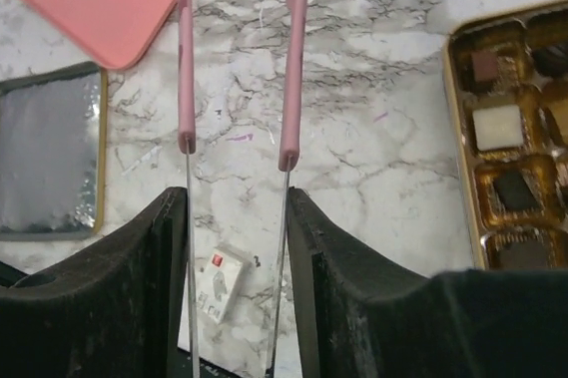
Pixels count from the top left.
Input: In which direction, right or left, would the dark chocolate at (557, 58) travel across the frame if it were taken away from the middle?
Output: right
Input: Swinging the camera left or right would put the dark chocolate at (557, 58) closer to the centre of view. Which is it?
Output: right
